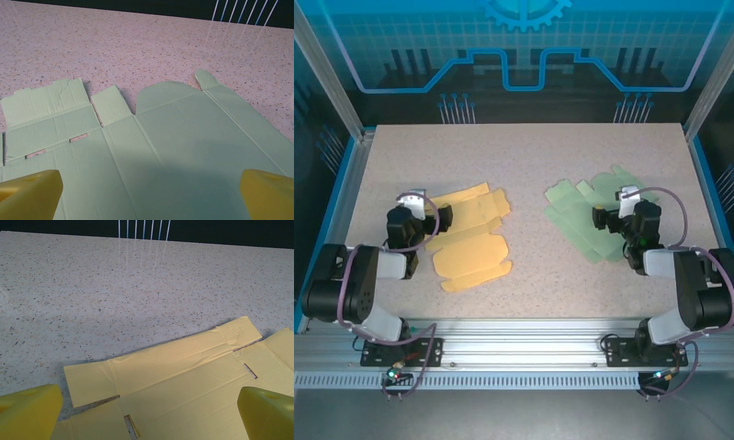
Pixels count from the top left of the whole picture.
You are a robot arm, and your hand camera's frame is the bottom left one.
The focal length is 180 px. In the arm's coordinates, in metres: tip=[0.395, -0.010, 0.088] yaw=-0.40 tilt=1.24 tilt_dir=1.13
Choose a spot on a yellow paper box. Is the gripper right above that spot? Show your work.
Yellow paper box: pixel (183, 390)
Spot straight below the gripper: (139, 434)
Error right in the picture: about 0.044 m
Error up in the picture: about 0.040 m
Picture right, in the arm's axes = (cos(yaw), sin(yaw)) = (cos(-0.40), sin(-0.40)) = (0.921, -0.389)
Picture up, in the arm's axes = (-sin(yaw), cos(yaw)) = (0.389, 0.921)
Move = error right * picture right + error up * picture up = 0.044 * (0.921, -0.389) + 0.040 * (0.389, 0.921) = (0.056, 0.020) m
New position = tip + move = (0.395, -0.010) + (0.056, 0.020) = (0.451, 0.010) m
Length of the move = sqrt(0.056^2 + 0.020^2) = 0.059 m
Lined up (within 0.02 m)? 0.059 >= 0.02, so no
